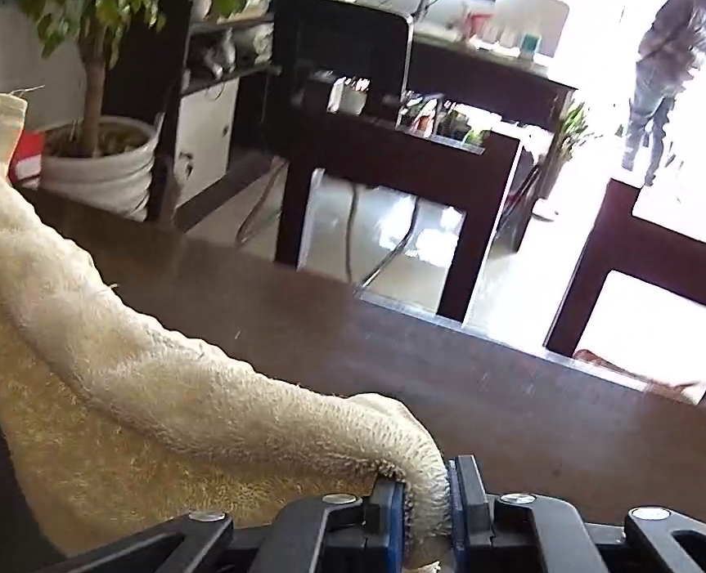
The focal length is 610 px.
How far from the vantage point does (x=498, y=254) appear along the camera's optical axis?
256.0 centimetres

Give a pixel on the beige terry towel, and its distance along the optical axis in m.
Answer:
(121, 399), 0.151 m

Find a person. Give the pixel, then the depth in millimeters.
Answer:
(676,55), 2920 millimeters

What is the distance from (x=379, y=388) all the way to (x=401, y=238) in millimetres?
2009

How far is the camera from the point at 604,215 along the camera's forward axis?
3.115 ft

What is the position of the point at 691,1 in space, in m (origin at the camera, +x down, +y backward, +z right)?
(-1.654, -2.785, 1.842)

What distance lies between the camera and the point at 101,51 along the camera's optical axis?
140.8cm

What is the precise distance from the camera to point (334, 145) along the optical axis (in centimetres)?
109.8

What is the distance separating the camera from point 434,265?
241.4 centimetres

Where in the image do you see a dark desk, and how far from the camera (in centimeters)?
(397, 145), 105.2 centimeters

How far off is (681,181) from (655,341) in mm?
1734

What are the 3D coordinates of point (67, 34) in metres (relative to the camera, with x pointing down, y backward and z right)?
(-0.588, -1.235, -0.681)

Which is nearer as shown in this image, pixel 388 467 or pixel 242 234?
pixel 388 467

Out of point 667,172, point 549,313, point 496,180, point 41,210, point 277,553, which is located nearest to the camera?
point 277,553

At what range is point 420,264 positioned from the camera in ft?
7.875

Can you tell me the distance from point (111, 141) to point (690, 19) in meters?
2.997

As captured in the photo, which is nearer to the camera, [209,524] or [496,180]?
[209,524]

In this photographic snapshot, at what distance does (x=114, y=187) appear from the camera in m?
1.467

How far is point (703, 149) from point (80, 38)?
3437 millimetres

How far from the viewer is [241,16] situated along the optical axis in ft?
6.488

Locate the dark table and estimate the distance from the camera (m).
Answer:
(595, 423), 0.519 m
